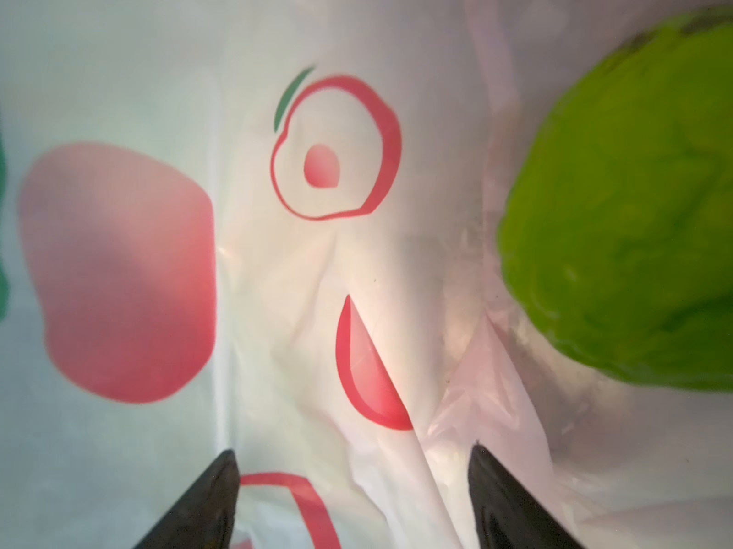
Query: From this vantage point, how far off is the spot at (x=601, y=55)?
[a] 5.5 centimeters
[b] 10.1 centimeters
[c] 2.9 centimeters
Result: b
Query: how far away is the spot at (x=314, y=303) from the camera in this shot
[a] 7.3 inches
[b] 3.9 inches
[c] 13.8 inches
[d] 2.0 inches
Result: a
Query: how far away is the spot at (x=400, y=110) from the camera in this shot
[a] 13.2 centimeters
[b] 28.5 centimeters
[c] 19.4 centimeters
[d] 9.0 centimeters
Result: a
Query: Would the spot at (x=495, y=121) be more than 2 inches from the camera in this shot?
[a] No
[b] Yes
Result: b
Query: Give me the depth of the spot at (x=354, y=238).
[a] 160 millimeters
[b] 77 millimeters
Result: a
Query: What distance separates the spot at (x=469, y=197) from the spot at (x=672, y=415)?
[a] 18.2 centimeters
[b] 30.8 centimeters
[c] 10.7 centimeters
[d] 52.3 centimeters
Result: c
